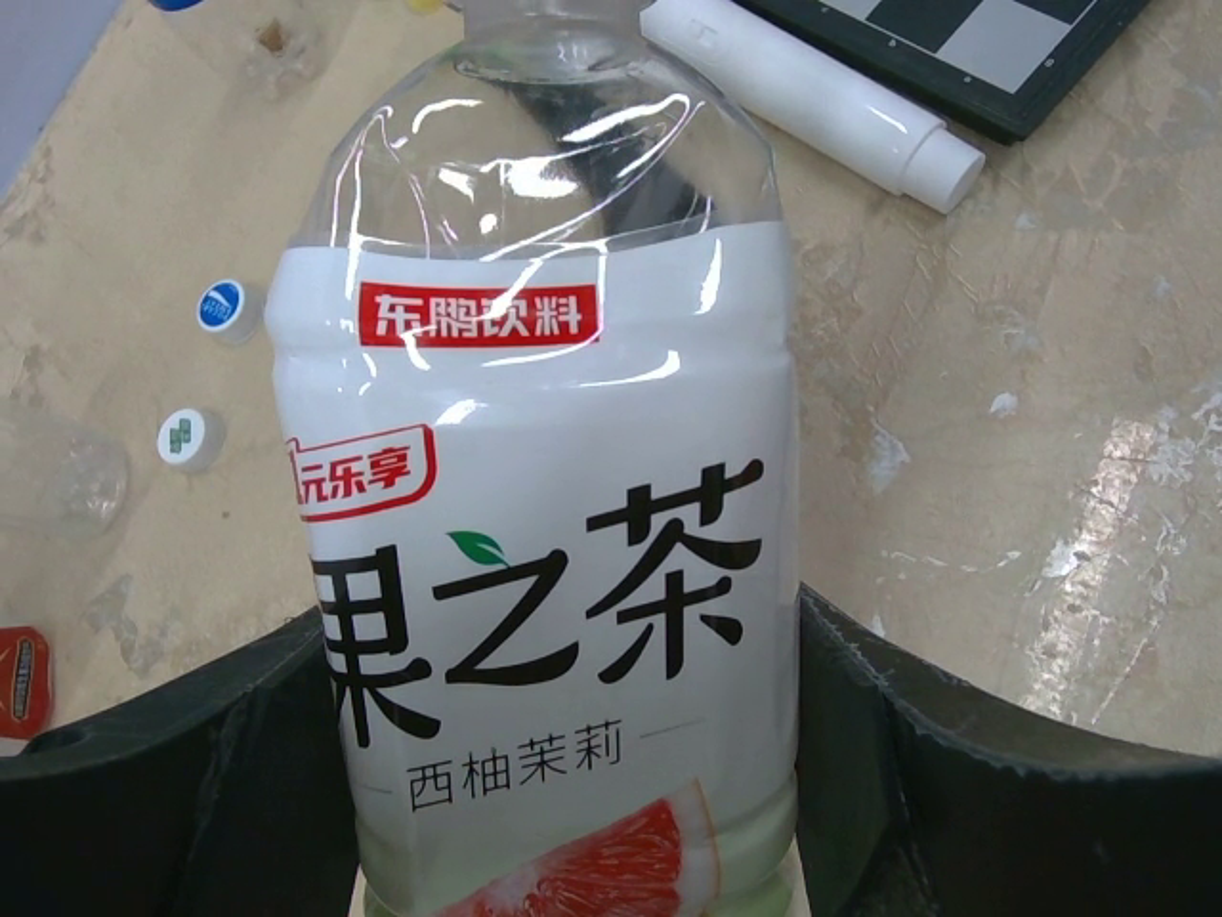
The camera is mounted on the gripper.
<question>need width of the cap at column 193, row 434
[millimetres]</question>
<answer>31 millimetres.</answer>
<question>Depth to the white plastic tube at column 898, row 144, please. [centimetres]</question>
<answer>28.3 centimetres.</answer>
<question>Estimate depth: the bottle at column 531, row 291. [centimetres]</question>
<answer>8.3 centimetres.</answer>
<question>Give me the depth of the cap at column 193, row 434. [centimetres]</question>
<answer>36.2 centimetres.</answer>
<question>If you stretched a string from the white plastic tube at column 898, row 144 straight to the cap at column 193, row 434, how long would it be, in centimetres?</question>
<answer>34.3 centimetres.</answer>
